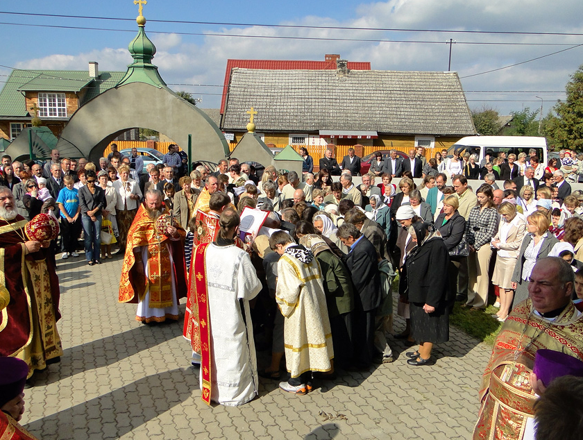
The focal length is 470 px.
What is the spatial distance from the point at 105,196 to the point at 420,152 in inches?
401

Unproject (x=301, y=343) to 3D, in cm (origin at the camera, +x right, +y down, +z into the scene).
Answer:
(10, 121, 464)

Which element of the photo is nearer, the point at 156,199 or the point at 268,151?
the point at 156,199

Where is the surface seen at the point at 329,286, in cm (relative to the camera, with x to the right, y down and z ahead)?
(39, 69, 486)

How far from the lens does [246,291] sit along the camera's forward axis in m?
4.27

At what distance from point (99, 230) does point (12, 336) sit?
499cm

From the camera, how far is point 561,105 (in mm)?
30530

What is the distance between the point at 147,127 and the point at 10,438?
33.1 feet

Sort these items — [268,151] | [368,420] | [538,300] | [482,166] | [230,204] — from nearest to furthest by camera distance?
[538,300] → [368,420] → [230,204] → [268,151] → [482,166]

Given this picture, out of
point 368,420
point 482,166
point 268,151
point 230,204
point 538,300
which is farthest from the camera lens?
point 482,166

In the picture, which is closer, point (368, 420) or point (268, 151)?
point (368, 420)

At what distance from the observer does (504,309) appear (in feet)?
23.4

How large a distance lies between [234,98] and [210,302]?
2800 centimetres

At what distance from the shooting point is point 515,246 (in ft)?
22.7

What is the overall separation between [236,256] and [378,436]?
80.2 inches

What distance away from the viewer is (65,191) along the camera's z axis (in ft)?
30.5

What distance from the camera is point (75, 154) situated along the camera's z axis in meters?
12.0

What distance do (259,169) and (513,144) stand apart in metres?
10.7

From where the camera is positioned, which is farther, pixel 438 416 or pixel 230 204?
pixel 230 204

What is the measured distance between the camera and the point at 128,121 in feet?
38.3

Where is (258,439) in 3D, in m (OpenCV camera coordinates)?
(-0.29, 1.90, 4.08)

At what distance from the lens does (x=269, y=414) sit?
447 centimetres

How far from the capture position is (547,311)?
2.85 m
